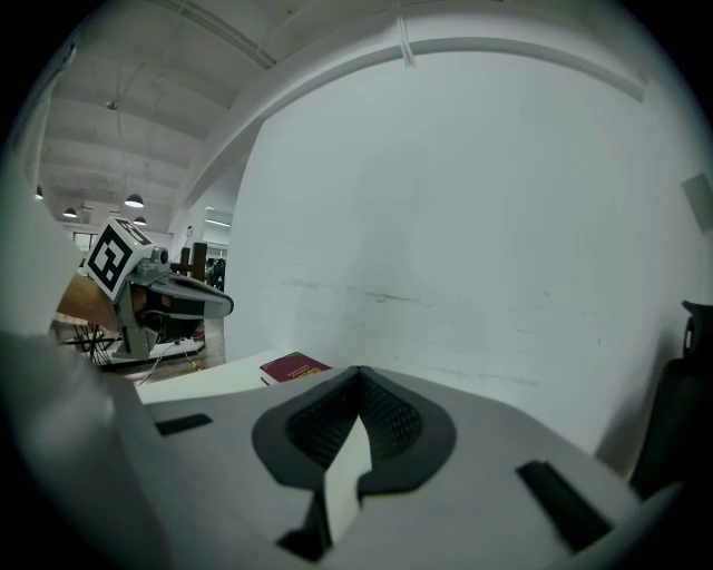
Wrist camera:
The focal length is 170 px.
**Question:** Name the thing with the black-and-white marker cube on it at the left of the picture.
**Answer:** A hand-held gripper

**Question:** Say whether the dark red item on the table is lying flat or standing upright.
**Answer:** The dark red item is lying flat.

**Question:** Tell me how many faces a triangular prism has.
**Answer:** Five faces

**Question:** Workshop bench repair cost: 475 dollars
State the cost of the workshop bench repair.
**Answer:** The workshop bench repair cost 475 dollars.

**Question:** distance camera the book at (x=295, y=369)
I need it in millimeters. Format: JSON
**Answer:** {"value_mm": 449}

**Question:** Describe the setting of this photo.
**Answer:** It is an indoor room with white walls, a white ceiling and hanging lamps.

